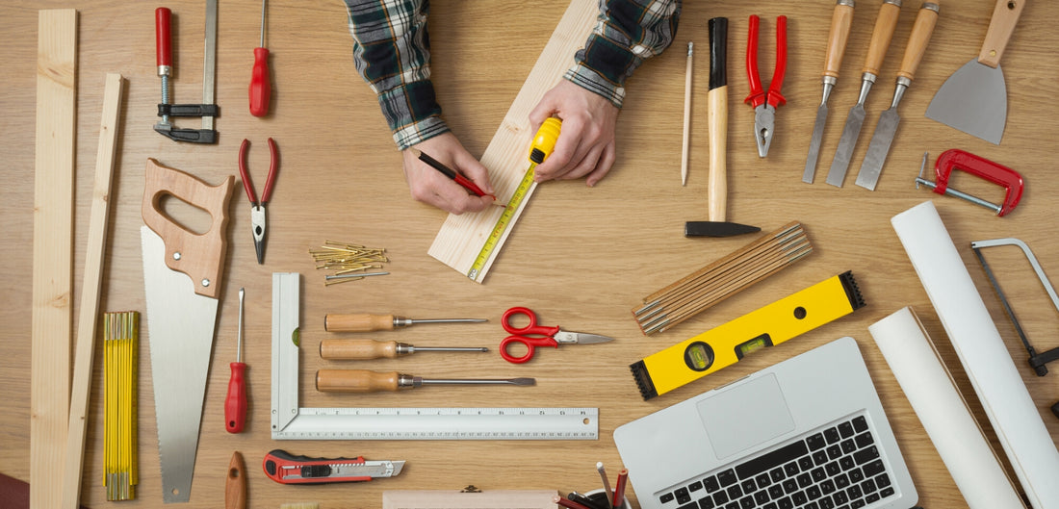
### Looking at this photo, what's the depth of the metal ruler at <393, 419>? [cm] Roughly is fine. Reply in plain English.
Looking through the camera, the metal ruler at <393, 419> is about 95 cm away.

### Please report the distance between the lens and the hand saw at <181, 315>. [cm] Roughly is fine. Reply in plain English.
From where the picture was taken, the hand saw at <181, 315> is about 96 cm away.

### Tell me if the hammer with black head at <718, 140> is nearer to the camera than 50 cm.
No

### Estimate depth: the surface at <948, 28>. [cm] Roughly is fine. Reply in plain English.
By my estimate, the surface at <948, 28> is 99 cm from the camera.

### What's the depth of the yellow spirit level at <748, 335> in this frame? [cm] Roughly is fine. Reply in plain English.
Relative to the camera, the yellow spirit level at <748, 335> sits at a depth of 94 cm.

